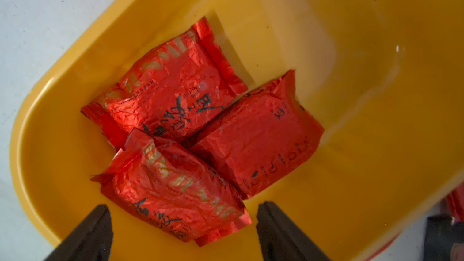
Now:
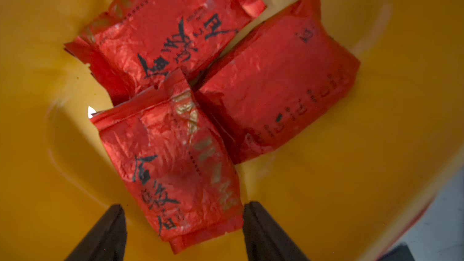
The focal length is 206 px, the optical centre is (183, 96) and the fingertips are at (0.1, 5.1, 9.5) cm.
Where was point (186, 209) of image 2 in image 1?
[189, 222]
